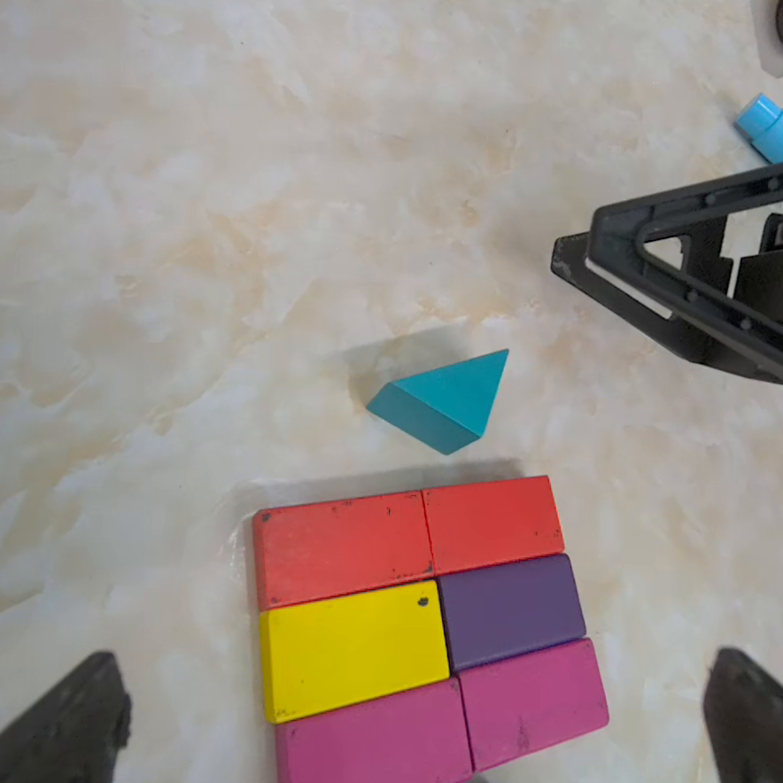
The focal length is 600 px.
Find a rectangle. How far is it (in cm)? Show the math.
Pixel: (361, 639)
Opposite edges: (262, 669), (444, 635)
Span in the image = sqrt((444 - 262)^2 + (669 - 635)^2) = 185 px
True span: about 6.1 cm
Distance = focal length * true span / span in the image = 600 * 6.1 / 185 = 19.8 cm
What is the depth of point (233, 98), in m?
0.271
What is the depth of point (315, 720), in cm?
18.1
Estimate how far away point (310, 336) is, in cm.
24.4
